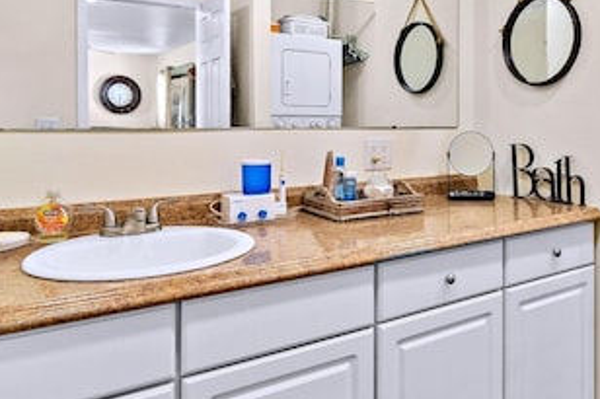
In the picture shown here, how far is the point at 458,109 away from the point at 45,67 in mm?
1472

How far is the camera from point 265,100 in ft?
5.91

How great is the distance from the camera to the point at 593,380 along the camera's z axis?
174 cm

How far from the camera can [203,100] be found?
5.64 ft

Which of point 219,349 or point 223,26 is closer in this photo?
point 219,349

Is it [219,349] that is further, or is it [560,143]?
[560,143]

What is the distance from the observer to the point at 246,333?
1170 millimetres

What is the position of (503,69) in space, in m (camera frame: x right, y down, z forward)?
(0.83, -0.53, 2.00)

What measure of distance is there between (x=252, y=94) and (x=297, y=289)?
2.60 ft

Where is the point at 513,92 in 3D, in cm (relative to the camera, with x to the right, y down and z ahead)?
(86, -43, 197)

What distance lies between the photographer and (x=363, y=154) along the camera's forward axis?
6.48ft

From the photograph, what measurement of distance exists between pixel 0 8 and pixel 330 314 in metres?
1.13

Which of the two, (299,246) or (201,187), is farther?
(201,187)

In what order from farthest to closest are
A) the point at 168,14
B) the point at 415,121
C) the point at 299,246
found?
1. the point at 415,121
2. the point at 168,14
3. the point at 299,246

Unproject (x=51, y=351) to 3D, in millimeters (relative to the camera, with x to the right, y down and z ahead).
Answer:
(-395, 242, 1027)

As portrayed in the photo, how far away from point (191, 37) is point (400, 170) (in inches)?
35.9

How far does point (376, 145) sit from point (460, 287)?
738 millimetres

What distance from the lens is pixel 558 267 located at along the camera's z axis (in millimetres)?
1594

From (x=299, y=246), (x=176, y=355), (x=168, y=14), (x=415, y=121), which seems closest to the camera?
(x=176, y=355)

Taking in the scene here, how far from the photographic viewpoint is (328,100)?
1.89 m

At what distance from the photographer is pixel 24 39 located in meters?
1.51

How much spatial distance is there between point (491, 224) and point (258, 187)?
71cm

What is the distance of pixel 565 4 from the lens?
169 cm
